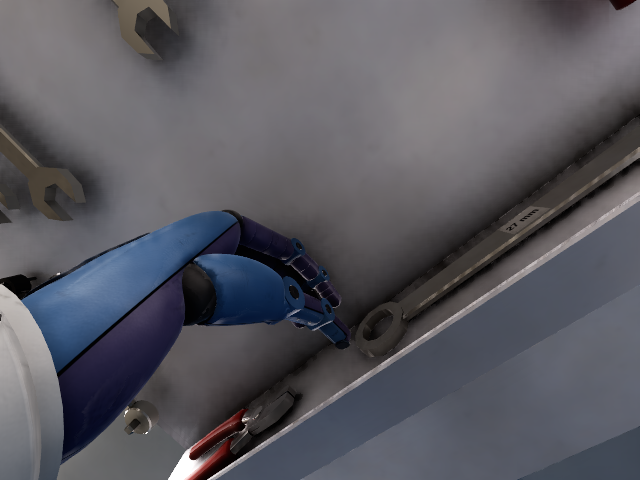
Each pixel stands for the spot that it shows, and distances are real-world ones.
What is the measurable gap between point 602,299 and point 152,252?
184 millimetres

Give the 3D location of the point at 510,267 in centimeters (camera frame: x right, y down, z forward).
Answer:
(12.1, 1.7, 14.4)

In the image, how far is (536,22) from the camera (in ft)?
0.534

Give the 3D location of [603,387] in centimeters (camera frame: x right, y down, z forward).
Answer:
(27.3, 14.2, 21.8)

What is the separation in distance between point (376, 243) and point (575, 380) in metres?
0.236

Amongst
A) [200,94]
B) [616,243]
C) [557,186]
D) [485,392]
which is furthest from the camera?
[485,392]

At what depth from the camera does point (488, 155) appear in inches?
7.28

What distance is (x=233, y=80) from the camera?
0.636 ft

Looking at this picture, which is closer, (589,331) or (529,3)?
(529,3)

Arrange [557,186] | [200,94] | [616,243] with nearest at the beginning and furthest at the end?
1. [616,243]
2. [557,186]
3. [200,94]

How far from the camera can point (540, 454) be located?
0.242 metres

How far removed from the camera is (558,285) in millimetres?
102

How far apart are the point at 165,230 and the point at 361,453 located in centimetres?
33.4

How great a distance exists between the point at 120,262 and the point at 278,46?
20.4 cm

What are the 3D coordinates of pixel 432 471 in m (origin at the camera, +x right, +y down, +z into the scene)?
(0.131, 0.269, 0.263)

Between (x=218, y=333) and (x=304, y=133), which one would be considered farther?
(x=218, y=333)

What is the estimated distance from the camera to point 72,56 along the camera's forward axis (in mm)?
205

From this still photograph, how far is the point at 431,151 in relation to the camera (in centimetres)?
18.9

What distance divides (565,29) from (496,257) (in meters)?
0.172

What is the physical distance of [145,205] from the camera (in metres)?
0.229

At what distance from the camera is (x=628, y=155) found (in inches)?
5.33

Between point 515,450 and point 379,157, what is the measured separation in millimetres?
342

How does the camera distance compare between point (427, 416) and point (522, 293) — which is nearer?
point (522, 293)
